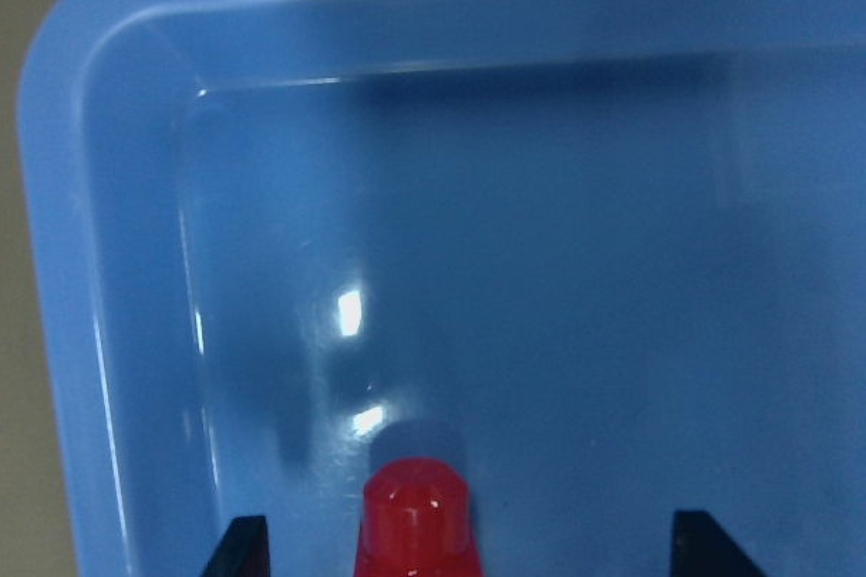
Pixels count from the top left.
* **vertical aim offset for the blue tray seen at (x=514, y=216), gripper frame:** up: 0.08 m
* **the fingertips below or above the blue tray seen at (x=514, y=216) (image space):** below
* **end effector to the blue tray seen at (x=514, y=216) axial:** 0.02 m
